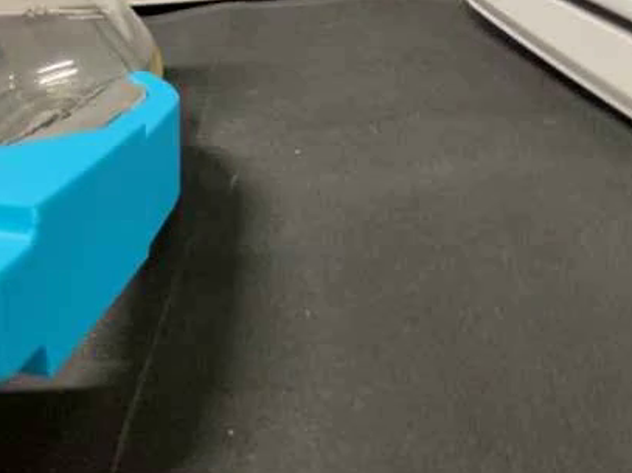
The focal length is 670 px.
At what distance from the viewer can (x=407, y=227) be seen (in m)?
0.166

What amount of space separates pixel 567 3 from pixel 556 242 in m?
0.076

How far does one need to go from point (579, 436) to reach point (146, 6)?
23.2 cm

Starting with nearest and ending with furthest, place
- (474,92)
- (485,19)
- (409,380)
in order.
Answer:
(409,380) < (474,92) < (485,19)

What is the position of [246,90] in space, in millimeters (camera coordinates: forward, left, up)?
(215, 23, 47)

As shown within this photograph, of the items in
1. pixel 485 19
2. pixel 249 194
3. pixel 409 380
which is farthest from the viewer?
pixel 485 19

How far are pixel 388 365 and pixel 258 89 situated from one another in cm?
11.0

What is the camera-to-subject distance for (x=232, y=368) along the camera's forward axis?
0.463 ft

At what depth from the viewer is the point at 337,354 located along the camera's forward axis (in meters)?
0.142

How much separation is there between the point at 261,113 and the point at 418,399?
0.105 meters

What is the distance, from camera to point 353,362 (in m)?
0.140

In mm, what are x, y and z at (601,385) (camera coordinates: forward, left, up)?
(134, -54, -28)

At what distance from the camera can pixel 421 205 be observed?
0.563 feet

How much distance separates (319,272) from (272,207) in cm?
2.6

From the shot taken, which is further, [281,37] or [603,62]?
[281,37]

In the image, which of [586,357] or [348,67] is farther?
[348,67]

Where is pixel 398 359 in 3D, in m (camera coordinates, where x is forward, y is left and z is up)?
(0.140, -0.017, -0.025)

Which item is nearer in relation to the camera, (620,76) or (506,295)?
(506,295)

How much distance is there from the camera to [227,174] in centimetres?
18.5

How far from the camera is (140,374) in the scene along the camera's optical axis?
14.1cm

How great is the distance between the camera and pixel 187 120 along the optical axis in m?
0.205

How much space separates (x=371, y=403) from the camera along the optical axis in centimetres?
13.3

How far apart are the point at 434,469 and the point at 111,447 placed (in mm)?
60
